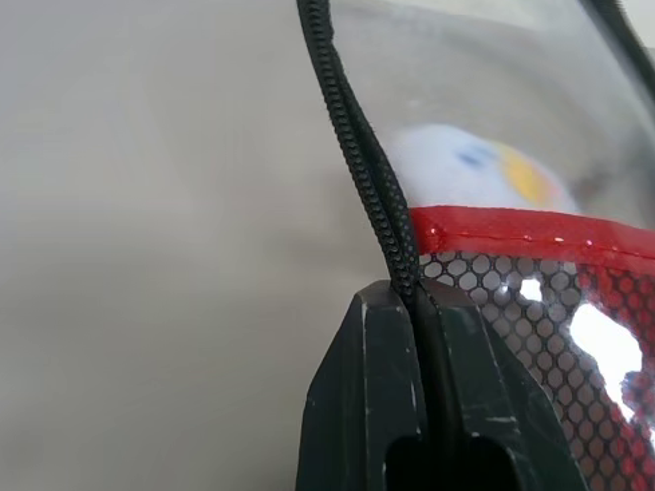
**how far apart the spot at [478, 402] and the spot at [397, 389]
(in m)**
0.010 meters

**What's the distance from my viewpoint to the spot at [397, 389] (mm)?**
63 millimeters

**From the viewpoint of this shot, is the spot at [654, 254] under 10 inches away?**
yes

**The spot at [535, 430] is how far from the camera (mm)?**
61 millimeters

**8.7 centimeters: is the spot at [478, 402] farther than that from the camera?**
no

